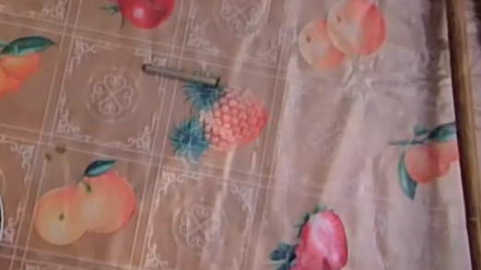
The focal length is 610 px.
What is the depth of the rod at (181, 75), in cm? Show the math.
Edges: (141, 67), (220, 83)
Actual size: about 9.0 cm
Size in pixels = sqrt((220 - 141)^2 + (83 - 67)^2) = 81 px
Distance from the camera = focal length * actual size / size in pixels = 610 * 9.0 / 81 = 67.8 cm
